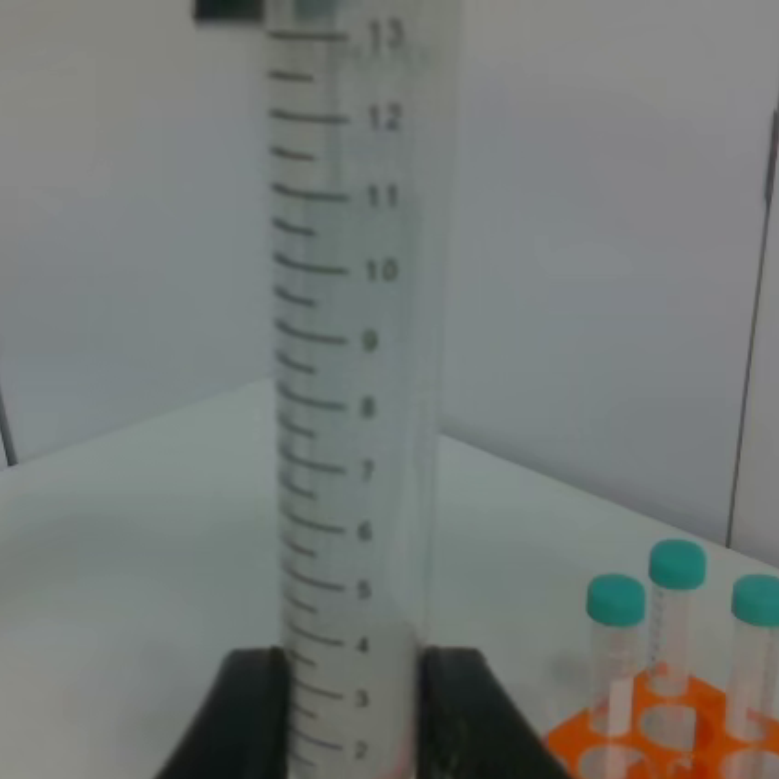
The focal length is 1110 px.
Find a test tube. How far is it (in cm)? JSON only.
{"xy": [761, 599], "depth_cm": 40.2}
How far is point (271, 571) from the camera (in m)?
0.664
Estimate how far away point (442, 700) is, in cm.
10.3
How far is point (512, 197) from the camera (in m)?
0.730
